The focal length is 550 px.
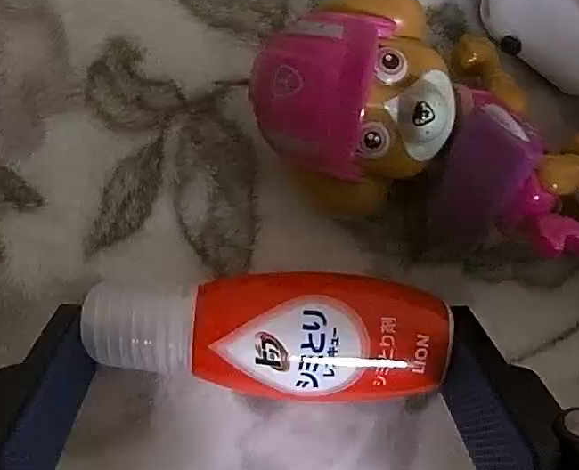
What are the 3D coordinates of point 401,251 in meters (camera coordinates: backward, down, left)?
(-0.125, 0.004, -0.026)

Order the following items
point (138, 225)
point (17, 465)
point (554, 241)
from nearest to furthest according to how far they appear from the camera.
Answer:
1. point (17, 465)
2. point (554, 241)
3. point (138, 225)

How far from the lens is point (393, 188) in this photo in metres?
0.126

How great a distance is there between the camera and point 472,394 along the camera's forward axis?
97 millimetres

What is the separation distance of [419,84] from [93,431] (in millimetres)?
103

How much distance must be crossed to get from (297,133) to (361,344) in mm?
41

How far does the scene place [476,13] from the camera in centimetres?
13.0

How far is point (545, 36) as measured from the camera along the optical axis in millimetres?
121

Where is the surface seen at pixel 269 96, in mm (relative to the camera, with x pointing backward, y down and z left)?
(-96, -25, 4)

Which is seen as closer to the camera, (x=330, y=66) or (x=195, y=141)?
(x=330, y=66)

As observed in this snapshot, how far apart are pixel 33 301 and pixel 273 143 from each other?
0.216 feet

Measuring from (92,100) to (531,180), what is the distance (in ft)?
0.317

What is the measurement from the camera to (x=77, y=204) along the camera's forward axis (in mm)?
118

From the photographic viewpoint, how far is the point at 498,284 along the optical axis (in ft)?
0.419

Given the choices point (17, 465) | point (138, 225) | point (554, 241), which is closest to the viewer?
point (17, 465)

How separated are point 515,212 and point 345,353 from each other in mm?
42

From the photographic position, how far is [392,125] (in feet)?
0.319

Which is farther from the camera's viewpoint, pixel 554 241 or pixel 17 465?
pixel 554 241

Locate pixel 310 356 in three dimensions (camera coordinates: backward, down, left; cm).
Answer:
(-10.2, 2.3, -0.4)

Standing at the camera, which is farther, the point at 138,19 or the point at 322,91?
the point at 138,19

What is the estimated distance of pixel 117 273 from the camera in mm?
118

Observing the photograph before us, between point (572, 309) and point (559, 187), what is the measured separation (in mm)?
50

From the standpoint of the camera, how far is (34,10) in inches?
4.65
